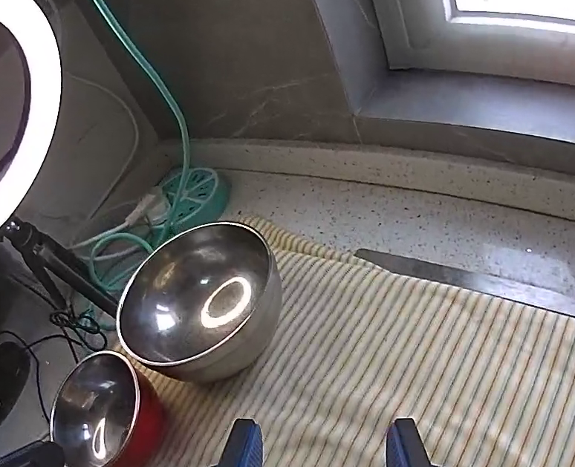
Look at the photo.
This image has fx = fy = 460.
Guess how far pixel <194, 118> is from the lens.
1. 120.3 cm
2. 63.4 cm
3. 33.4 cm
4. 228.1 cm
2
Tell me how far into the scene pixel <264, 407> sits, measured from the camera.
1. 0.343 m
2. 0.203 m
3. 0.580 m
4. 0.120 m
1
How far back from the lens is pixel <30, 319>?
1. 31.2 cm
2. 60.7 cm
2
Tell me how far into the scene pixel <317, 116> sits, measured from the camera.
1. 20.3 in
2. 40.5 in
1
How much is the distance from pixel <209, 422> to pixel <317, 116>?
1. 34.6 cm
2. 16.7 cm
1
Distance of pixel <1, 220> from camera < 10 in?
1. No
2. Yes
1
